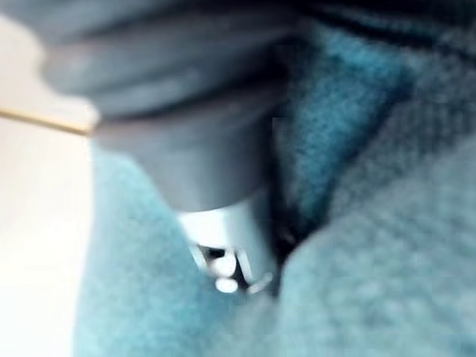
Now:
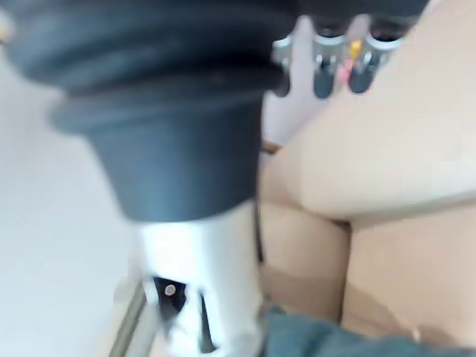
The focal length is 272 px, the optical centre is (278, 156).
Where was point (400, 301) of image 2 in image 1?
out of view
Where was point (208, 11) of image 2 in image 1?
on the gripper
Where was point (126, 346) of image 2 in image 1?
out of view
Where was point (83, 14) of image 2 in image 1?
on the gripper
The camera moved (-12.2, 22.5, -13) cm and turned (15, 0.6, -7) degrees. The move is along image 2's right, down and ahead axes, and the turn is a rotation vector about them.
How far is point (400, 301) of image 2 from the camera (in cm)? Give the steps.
Same point in image 1: out of view, so can't triangulate
Depth by eye ≈ 36.4 cm
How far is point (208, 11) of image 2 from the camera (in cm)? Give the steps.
Same point in image 1: it moves with the camera, so can't triangulate
Depth by eye ≈ 5.0 cm
